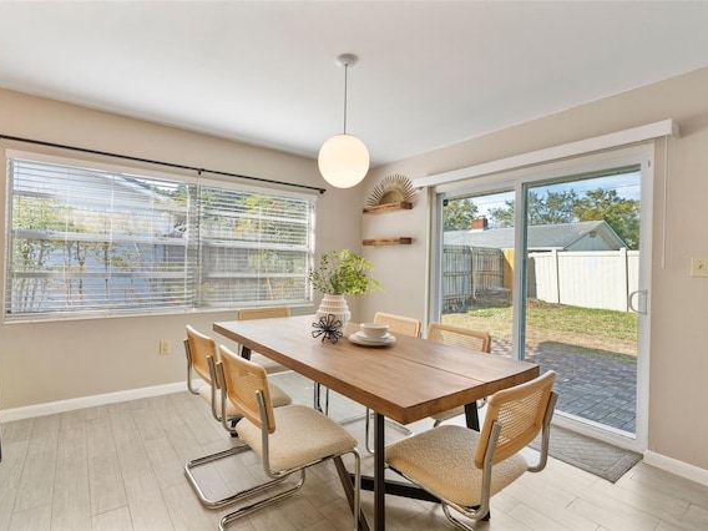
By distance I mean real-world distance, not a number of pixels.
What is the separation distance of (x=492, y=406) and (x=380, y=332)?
3.04 ft

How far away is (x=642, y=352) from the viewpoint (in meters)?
2.48

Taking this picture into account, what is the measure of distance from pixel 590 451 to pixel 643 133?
6.74 feet

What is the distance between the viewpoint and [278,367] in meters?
2.76

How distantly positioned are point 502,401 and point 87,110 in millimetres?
3508

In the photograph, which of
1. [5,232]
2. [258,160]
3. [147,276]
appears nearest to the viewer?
[5,232]

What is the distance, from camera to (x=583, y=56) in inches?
83.5

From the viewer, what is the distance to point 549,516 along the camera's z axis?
184cm

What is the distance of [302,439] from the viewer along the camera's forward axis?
1.58 m

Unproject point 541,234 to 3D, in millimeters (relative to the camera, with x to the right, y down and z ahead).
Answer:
(1525, -249, 3079)

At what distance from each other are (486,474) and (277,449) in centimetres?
80

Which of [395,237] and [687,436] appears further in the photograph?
[395,237]

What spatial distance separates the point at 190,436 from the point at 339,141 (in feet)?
7.11

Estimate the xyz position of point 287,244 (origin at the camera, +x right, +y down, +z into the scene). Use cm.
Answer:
(-73, -22, 402)

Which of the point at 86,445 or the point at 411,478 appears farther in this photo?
the point at 86,445

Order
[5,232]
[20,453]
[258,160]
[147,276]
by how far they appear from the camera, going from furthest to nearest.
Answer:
1. [258,160]
2. [147,276]
3. [5,232]
4. [20,453]

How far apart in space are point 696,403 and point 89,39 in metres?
3.99

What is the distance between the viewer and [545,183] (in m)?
3.05

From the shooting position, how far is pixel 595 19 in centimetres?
180

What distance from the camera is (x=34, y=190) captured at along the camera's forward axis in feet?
8.89

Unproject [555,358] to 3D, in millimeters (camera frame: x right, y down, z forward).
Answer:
(1599, 740, 3013)

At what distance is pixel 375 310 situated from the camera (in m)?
4.44

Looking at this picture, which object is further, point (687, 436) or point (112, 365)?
point (112, 365)
